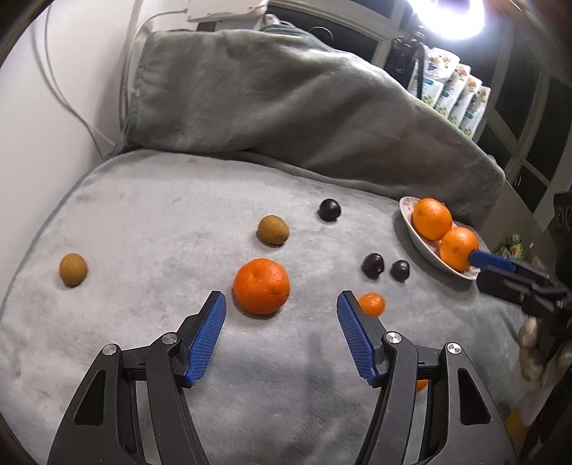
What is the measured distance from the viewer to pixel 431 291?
0.217 metres

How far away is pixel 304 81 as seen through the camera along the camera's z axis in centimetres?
23.8

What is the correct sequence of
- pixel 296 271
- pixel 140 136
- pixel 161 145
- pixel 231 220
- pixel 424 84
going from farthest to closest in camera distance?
pixel 424 84 → pixel 161 145 → pixel 140 136 → pixel 231 220 → pixel 296 271

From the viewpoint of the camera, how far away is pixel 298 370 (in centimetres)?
12.7

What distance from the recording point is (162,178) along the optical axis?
0.236 meters

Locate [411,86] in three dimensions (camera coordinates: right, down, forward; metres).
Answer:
(0.355, -0.415, 0.419)

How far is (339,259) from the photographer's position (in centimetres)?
21.9

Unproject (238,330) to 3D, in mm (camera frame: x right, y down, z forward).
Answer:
(-30, 63, 139)

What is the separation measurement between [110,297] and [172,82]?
0.278m

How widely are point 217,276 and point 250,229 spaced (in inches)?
2.57

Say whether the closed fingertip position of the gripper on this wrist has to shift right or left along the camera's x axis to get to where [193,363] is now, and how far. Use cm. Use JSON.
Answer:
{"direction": "left", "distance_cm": 3.3}

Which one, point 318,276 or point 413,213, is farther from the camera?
point 413,213

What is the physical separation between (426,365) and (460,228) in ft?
0.914

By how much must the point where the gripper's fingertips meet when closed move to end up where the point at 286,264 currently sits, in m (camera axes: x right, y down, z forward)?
(0.005, -0.010, 0.065)

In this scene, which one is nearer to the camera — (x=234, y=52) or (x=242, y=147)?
(x=234, y=52)

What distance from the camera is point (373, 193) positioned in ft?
1.229

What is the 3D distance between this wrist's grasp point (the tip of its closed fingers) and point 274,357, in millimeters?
45

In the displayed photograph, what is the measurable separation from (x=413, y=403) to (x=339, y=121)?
1.105 ft

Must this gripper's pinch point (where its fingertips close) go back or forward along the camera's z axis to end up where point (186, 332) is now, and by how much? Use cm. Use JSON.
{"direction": "back", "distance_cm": 5.0}

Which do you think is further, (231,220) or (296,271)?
(231,220)

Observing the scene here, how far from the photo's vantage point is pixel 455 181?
35.7cm

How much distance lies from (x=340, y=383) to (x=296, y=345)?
4.3 centimetres

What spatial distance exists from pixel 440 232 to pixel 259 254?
26.8 cm

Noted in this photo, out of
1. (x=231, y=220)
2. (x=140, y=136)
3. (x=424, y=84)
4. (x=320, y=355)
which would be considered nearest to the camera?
(x=320, y=355)

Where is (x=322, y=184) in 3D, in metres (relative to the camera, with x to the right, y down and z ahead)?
(0.062, -0.082, 0.329)

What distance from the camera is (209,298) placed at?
108 mm

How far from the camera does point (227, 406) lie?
0.099 m
